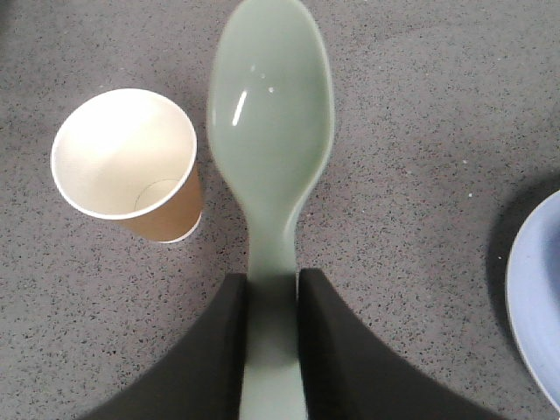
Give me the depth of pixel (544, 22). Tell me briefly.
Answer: 18.6 inches or so.
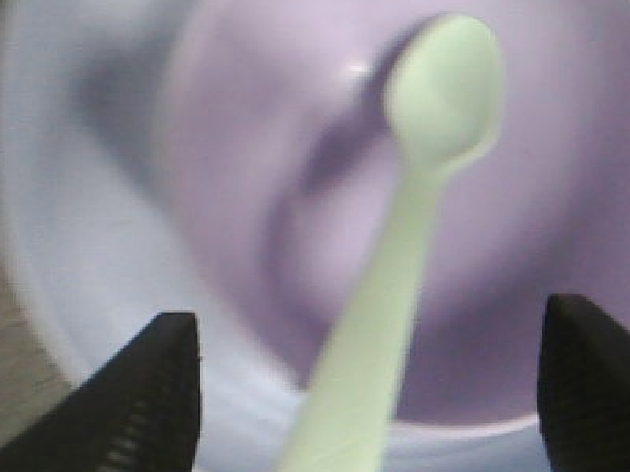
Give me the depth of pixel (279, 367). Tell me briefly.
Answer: 7.6 inches or so.
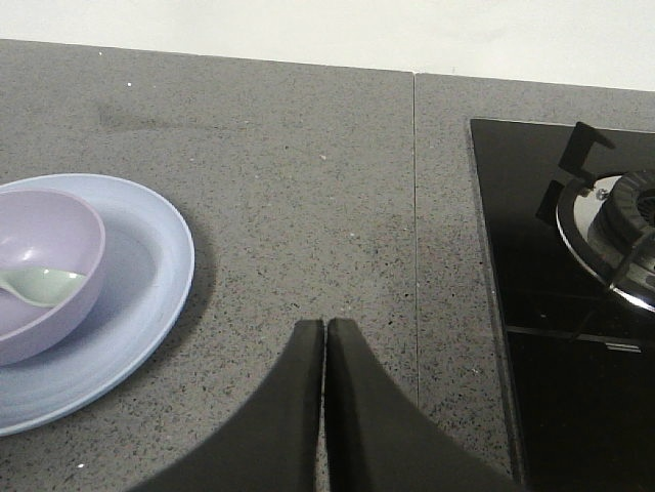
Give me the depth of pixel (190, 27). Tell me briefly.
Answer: 25.3 inches or so.
